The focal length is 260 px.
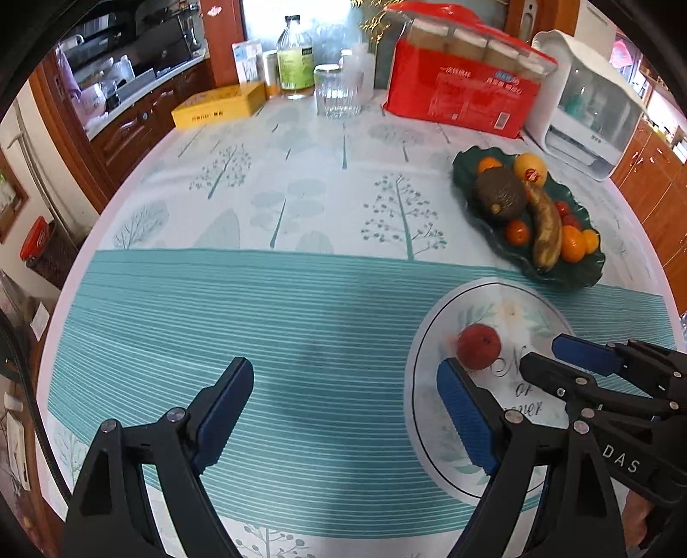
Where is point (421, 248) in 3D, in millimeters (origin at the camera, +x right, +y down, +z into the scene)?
(74, -40, 238)

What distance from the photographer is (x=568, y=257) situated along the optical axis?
217 millimetres

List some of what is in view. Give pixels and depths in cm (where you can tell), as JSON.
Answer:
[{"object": "yellow box", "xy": [219, 105], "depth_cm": 36.4}, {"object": "bottle", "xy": [296, 56]}, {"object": "white appliance", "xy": [592, 111]}, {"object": "glass", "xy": [337, 90]}]

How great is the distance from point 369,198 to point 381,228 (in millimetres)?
45

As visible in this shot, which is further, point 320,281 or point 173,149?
point 173,149

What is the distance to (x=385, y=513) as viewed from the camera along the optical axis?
131mm

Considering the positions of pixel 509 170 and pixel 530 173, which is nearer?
pixel 509 170

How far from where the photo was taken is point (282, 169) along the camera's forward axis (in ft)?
0.977

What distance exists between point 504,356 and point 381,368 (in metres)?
0.107

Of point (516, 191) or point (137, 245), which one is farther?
point (137, 245)

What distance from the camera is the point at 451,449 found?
0.153 meters

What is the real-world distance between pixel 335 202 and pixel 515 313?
21.1cm

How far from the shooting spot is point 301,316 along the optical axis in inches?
8.03

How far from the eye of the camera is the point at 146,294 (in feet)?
0.692

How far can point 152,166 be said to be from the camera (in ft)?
1.088

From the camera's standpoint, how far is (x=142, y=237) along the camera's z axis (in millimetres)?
248

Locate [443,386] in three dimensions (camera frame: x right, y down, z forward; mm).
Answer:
(46, 43, 107)

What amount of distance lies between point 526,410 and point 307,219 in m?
0.268
